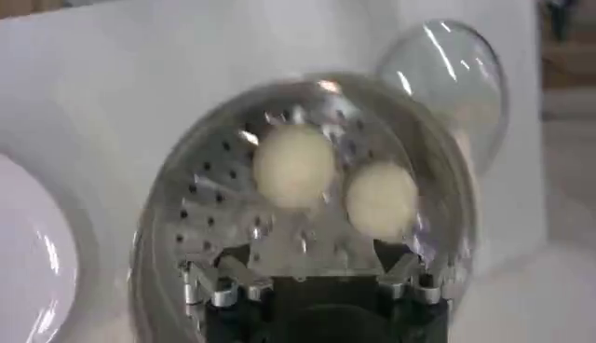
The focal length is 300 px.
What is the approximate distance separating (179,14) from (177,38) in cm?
3.0

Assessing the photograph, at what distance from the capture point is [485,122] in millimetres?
558

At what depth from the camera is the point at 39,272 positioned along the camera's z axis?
1.158 feet

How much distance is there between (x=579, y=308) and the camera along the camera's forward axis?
0.494 metres

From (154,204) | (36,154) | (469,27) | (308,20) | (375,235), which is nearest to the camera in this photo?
(154,204)

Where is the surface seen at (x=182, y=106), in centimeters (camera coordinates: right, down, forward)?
(-15.4, -9.0, 39.3)

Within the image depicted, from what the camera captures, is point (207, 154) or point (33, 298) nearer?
point (207, 154)

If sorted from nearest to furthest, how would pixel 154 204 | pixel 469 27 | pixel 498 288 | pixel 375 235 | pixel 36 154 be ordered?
pixel 154 204
pixel 375 235
pixel 36 154
pixel 469 27
pixel 498 288

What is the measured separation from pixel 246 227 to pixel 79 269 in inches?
9.97

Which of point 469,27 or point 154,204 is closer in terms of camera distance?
point 154,204

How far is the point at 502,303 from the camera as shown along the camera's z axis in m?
0.543

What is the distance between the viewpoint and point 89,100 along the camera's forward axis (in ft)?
1.177

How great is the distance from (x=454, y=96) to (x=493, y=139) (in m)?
0.123

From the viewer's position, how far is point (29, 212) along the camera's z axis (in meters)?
0.338

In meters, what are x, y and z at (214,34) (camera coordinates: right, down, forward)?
(-0.112, -0.184, 0.395)

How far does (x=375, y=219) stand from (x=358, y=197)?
2.6cm

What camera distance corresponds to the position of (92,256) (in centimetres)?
38.1

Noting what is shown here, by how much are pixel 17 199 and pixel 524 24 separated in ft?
2.730

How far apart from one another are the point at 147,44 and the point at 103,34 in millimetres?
47

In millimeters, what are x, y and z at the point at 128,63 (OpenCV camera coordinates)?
(-210, -137, 367)

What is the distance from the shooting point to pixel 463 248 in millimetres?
287

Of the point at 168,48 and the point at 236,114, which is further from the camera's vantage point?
the point at 168,48

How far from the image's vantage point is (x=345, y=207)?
0.314 m
